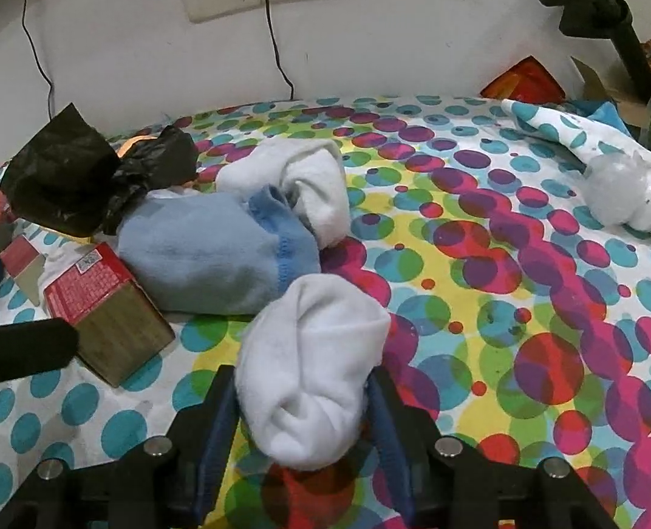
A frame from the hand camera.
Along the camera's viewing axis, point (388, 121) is 32 cm out.
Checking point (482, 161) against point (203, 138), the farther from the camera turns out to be point (203, 138).
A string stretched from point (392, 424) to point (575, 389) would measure 9 cm.
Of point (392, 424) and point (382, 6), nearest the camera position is point (392, 424).
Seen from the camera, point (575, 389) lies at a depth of 12 cm.
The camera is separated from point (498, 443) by 11 cm.
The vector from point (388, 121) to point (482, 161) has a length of 10 cm.
